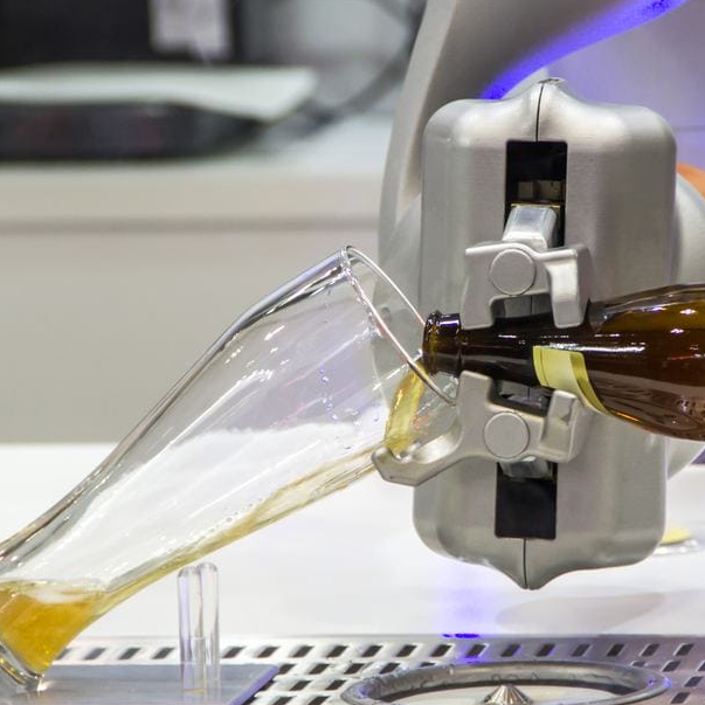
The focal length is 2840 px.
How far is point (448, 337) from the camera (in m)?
1.20
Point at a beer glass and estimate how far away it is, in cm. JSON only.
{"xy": [199, 472], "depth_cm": 121.5}
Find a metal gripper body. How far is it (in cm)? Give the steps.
Location: (509, 269)
Edge pixels: (536, 585), (545, 82)
Size in pixels = √((545 - 536)² + (585 - 82)²) = 503 px
True size ≈ 22.0 cm
Depth = focal length × true size / size in pixels = 2840 × 22.0 / 503 = 124.2 cm
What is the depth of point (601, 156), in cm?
123.3
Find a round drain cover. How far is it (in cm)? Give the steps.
Location: (507, 686)
Edge pixels: (343, 692), (671, 683)
Size in pixels = √((671 - 343)² + (692 - 683)²) = 328 px
True size ≈ 14.7 cm
Depth = focal length × true size / size in pixels = 2840 × 14.7 / 328 = 127.3 cm
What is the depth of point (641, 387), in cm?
117.1
